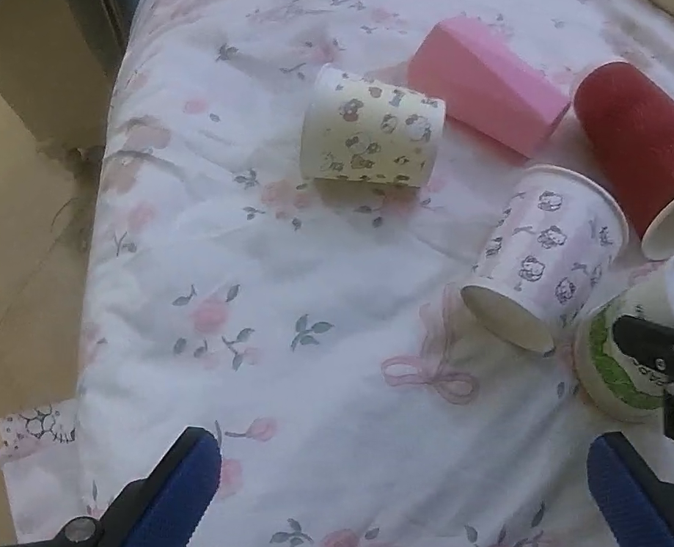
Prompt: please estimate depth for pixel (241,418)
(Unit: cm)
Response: about 20 centimeters

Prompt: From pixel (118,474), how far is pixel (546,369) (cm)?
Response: about 22 centimeters

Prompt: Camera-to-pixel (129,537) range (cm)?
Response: about 7 centimeters

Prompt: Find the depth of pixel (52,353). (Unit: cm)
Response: about 79 centimeters

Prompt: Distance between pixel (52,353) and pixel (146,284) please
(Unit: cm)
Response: about 75 centimeters

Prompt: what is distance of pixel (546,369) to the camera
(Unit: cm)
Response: about 21 centimeters

